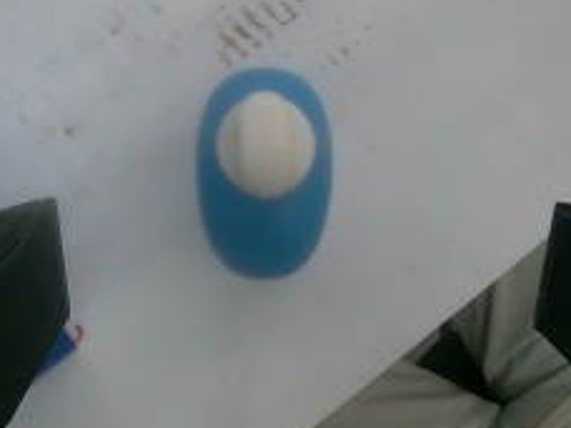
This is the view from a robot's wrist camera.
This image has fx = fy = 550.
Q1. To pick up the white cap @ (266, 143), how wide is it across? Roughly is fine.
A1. 31 mm

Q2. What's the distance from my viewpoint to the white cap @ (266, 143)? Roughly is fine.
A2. 174 mm

